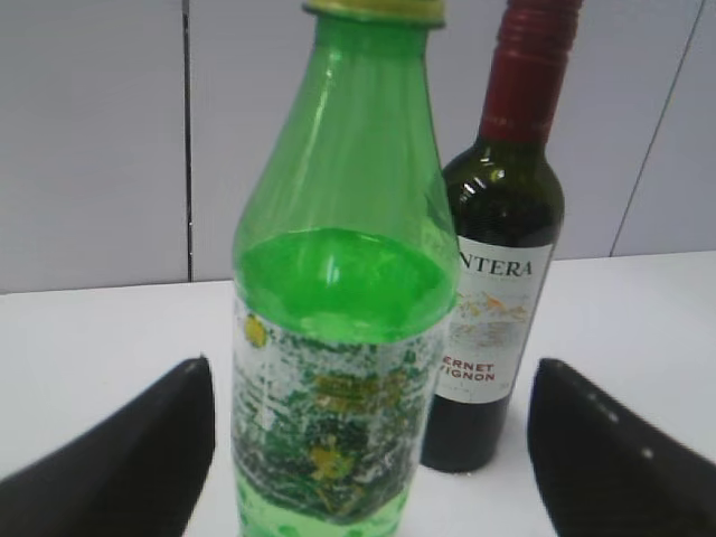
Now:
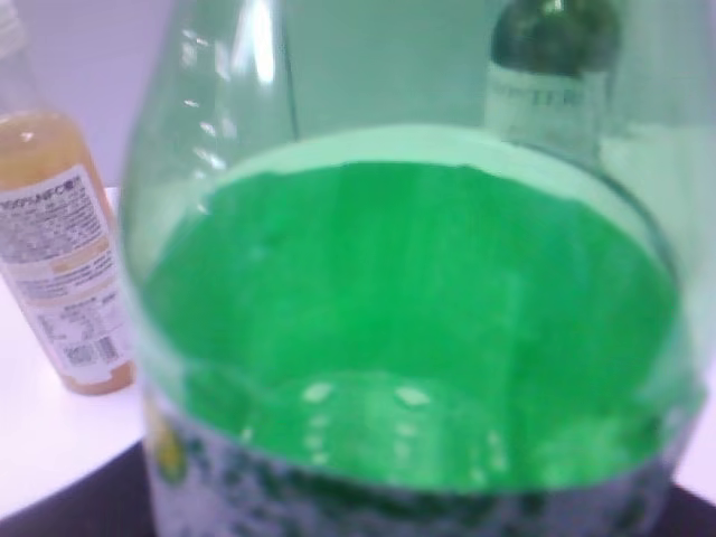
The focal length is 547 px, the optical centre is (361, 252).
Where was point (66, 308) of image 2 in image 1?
out of view
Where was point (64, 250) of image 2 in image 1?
out of view
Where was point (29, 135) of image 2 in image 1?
out of view
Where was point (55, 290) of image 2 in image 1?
out of view
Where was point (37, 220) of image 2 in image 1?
out of view
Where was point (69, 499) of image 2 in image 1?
on the gripper
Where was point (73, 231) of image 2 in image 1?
out of view
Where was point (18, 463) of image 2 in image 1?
out of view
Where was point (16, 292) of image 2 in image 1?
out of view
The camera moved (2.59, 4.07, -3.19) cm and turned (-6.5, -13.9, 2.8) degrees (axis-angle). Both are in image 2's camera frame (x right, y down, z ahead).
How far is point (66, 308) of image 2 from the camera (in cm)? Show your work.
Same point in image 1: out of view, so can't triangulate
Estimated depth ≈ 24.2 cm
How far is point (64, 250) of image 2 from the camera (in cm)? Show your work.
Same point in image 1: out of view, so can't triangulate
Estimated depth ≈ 22.9 cm
